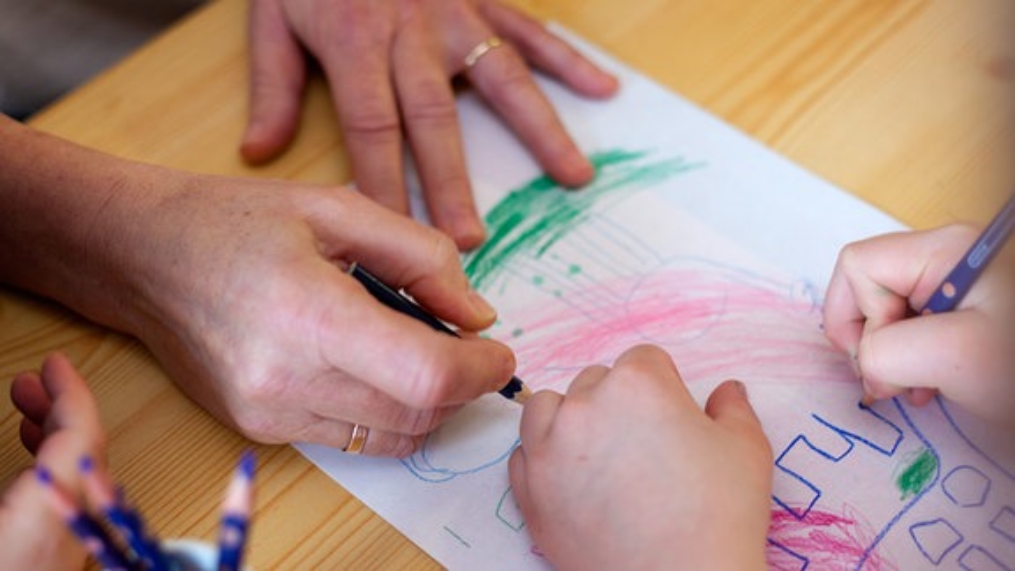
Estimate the distance from the camera to the colored pencil seen at 425,318. Use centimeters.
=> 63.4 centimeters
So how far away from us is the point at 399,263 in this picture (centimeters)?
=> 64.3 centimeters
What depth does the camera see the point at 617,78 at (centimeters)?
=> 77.1 centimeters
